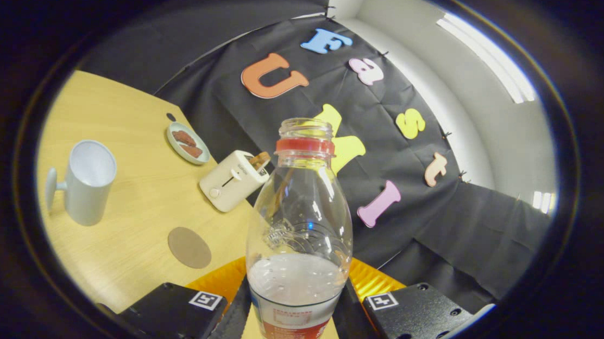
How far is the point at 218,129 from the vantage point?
2.485 ft

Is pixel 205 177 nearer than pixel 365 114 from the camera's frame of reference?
Yes

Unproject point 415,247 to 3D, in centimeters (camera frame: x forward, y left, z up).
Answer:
(83.4, -71.2, -52.5)

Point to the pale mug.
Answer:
[85, 181]

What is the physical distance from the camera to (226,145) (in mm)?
764

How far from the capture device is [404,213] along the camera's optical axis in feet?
3.009

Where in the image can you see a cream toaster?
(233, 180)

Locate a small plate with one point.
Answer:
(187, 142)

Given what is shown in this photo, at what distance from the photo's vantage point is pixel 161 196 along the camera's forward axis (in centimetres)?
29.9

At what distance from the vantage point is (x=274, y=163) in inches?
31.11

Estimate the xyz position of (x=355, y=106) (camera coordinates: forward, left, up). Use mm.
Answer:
(889, -291, 400)

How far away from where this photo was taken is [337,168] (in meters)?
0.860

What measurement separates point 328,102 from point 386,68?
62.2 cm

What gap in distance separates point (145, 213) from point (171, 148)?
33.7cm

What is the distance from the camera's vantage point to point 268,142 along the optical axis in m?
0.800

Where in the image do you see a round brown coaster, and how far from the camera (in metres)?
[190,247], 0.263 metres

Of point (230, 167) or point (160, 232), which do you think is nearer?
point (160, 232)

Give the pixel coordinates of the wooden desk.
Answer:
[127, 146]

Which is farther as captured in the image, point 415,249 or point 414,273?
point 415,249

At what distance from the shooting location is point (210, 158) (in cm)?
70.8

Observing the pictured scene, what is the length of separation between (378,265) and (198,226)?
1.059 meters

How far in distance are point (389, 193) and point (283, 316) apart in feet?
3.184
